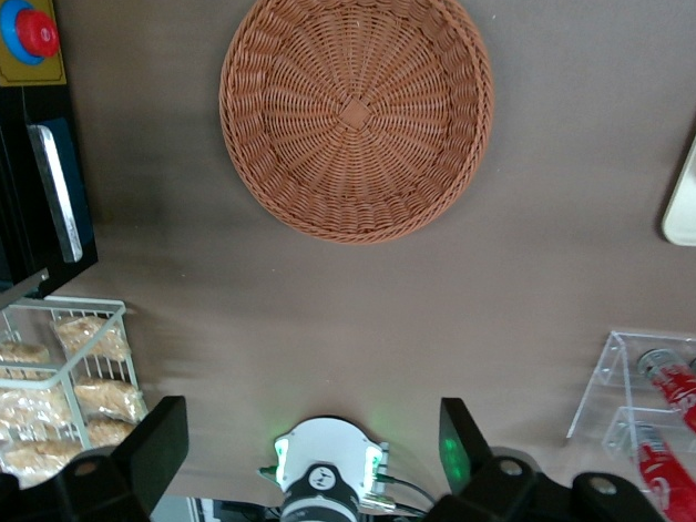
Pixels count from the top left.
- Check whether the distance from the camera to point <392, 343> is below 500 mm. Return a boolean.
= false
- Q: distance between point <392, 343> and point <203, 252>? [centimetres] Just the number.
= 31
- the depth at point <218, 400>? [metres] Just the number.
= 0.73
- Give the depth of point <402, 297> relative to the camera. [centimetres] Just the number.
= 62
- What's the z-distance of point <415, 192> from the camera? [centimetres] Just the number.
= 52
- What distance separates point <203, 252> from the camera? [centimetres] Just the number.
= 61
